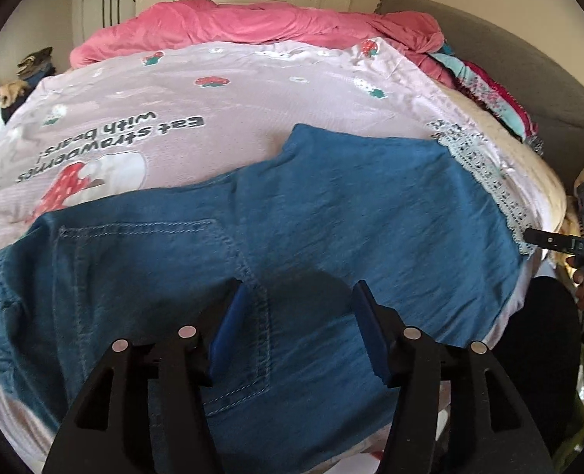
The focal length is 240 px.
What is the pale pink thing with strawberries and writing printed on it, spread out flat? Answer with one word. Blanket
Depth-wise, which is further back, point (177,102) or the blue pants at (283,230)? point (177,102)
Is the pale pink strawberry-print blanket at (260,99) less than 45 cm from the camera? yes
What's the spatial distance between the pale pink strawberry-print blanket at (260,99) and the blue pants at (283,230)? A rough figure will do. 23 cm
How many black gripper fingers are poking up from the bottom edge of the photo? There are two black gripper fingers at the bottom edge.
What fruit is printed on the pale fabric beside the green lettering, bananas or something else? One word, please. Strawberries
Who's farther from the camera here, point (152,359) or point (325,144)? point (325,144)
